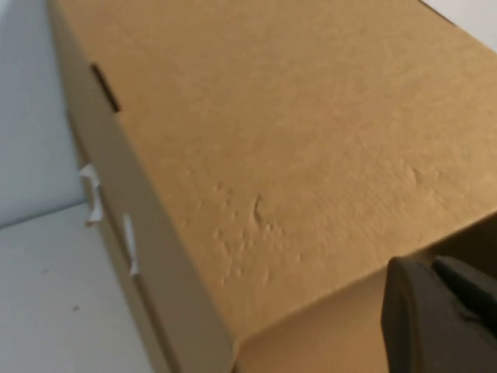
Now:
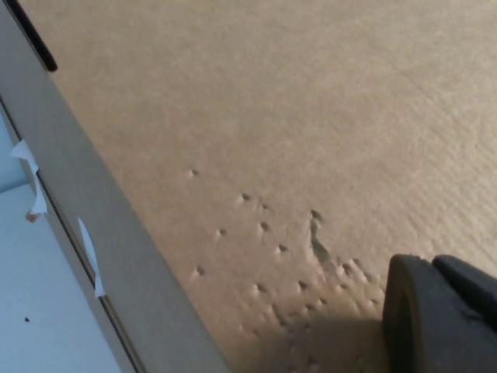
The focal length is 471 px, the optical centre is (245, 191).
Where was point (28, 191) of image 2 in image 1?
[85, 208]
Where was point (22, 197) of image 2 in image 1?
[80, 212]
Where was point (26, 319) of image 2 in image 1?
[75, 308]
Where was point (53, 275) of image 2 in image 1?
[99, 274]
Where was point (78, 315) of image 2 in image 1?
[116, 306]
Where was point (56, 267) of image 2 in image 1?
[101, 268]
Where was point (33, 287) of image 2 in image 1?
[82, 283]
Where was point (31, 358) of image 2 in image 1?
[77, 337]
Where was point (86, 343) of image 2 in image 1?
[120, 329]
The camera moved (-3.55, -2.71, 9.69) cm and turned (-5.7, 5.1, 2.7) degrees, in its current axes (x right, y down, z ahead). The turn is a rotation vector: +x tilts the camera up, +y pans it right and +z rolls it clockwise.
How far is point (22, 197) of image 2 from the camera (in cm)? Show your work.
Same point in image 1: (80, 212)
Lens distortion: small
Corrected for the turn = (80, 212) rotated by (5.7, -5.1, -2.7) degrees = (31, 174)
Shift in y = 174 - 197 = -23 px
Pixels from centre = 174 - 191 = -17 px
Depth = (focal length × move down - pixels from centre × move ahead) / shift = (471 × (-2.71) - (-17) × 9.69) / (-23) = (-1276.41 - (-164.73)) / (-23) = -1111.68 / (-23) = 48.3 cm
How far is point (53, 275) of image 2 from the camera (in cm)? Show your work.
Same point in image 1: (99, 274)
Lens distortion: small
Corrected for the turn = (99, 274) rotated by (5.7, -5.1, -2.7) degrees = (57, 236)
Shift in y = 236 - 275 = -39 px
Pixels from centre = 236 - 191 = 45 px
Depth = (focal length × move down - pixels from centre × move ahead) / shift = (471 × (-2.71) - 45 × 9.69) / (-39) = (-1276.41 - 436.05) / (-39) = -1712.46 / (-39) = 43.9 cm
